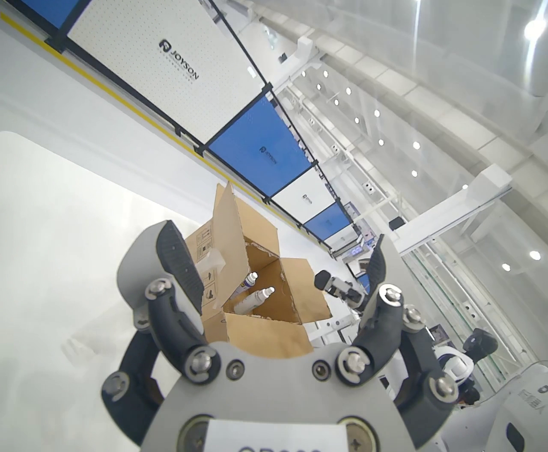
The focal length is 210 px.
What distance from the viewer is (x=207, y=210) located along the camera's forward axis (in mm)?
1957

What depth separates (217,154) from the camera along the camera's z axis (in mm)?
2645

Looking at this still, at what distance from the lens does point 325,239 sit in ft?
19.427

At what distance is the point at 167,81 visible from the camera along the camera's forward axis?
1.856m

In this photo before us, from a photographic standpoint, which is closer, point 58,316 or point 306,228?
point 58,316

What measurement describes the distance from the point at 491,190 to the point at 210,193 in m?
7.874

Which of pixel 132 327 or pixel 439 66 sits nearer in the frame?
pixel 132 327

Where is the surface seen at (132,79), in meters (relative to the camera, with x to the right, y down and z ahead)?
(-1.324, -1.317, 1.737)

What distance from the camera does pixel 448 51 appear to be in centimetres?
592.0

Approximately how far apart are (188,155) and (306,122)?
7.979m

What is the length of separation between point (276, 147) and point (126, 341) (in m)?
2.892

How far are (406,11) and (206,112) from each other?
8569 millimetres

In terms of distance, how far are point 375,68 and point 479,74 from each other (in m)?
3.755

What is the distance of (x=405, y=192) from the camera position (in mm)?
8260

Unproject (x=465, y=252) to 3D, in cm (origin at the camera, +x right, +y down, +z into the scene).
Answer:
(756.7, 109.2, 797.2)

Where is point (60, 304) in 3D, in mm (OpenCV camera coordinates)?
(-342, 122, 294)

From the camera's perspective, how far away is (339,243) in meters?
6.703

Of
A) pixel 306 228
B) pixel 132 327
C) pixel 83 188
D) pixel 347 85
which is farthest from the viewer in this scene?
pixel 347 85

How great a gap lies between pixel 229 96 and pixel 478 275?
34.438ft

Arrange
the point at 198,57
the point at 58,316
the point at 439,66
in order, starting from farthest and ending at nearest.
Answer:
1. the point at 439,66
2. the point at 198,57
3. the point at 58,316

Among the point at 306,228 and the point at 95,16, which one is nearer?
the point at 95,16

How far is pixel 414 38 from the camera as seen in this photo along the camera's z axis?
21.087 feet

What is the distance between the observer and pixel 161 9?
145.8cm
